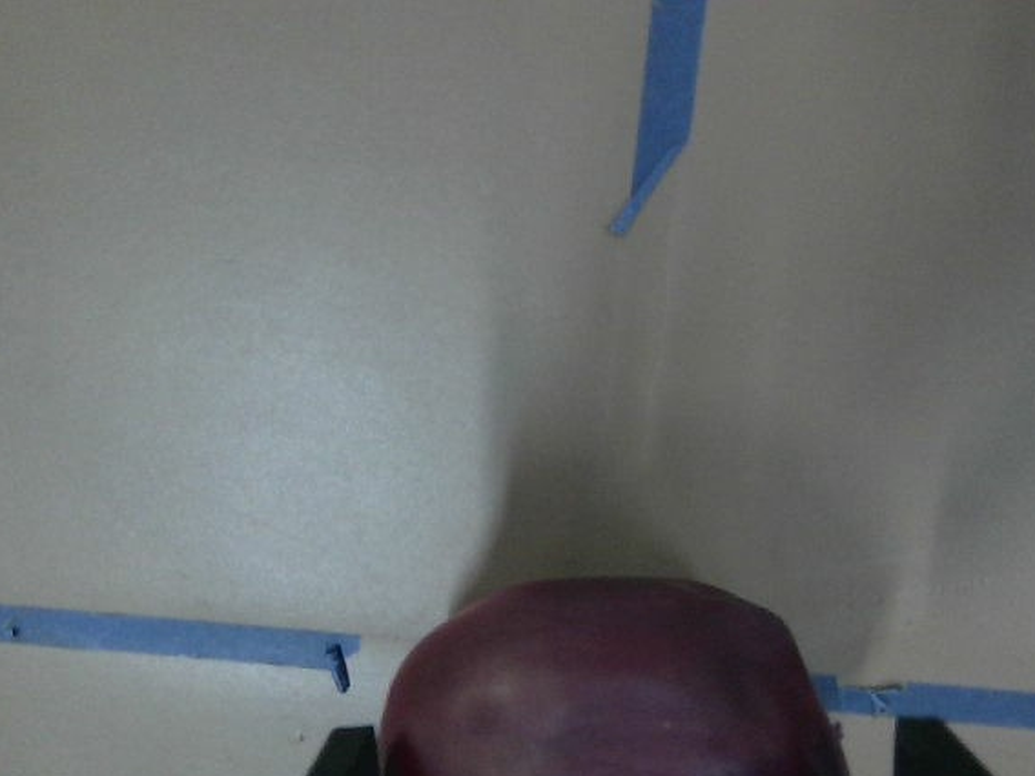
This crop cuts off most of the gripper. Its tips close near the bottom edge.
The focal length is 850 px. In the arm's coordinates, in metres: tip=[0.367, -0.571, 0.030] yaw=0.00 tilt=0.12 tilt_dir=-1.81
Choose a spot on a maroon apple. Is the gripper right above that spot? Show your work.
Maroon apple: at (594, 725)
Spot straight below the gripper: (630, 740)
Error right in the image ≈ -0.007 m
Error up in the image ≈ 0.012 m
Image right, in the arm's axes = (cos(yaw), sin(yaw)) = (cos(0.00), sin(0.00)) = (1.000, 0.000)
Image up, in the arm's axes = (-sin(yaw), cos(yaw)) = (0.000, 1.000)
Move = error right · image right + error up · image up = -0.007 · (1.000, 0.000) + 0.012 · (0.000, 1.000) = (-0.007, 0.012) m
Goal = tip + move = (0.367, -0.571) + (-0.007, 0.012) = (0.360, -0.559) m
Length of the move = √((-0.007)² + 0.012²) = 0.014 m
Lined up (within 0.02 m)? 0.014 < 0.02, so yes
